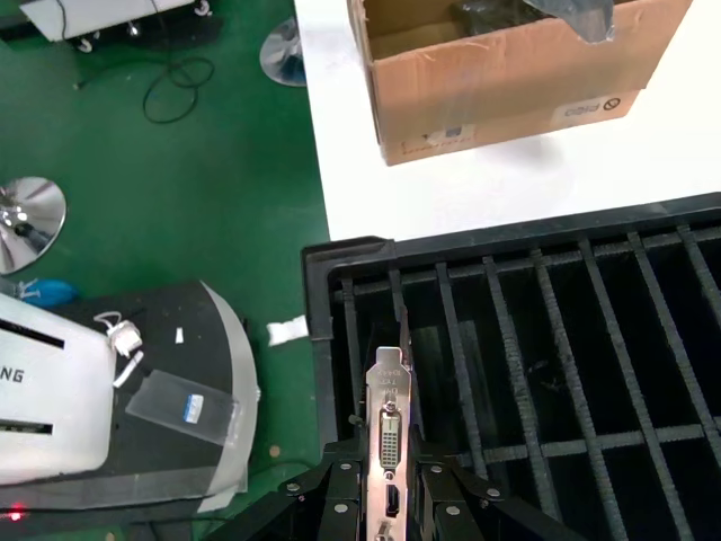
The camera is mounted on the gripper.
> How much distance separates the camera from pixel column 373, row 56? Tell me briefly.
I'd say 65.5cm.
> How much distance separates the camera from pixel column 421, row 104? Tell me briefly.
I'd say 47.7cm.
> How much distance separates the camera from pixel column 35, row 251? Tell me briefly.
I'd say 146.9cm.
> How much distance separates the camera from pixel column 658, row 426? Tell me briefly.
I'd say 33.2cm.
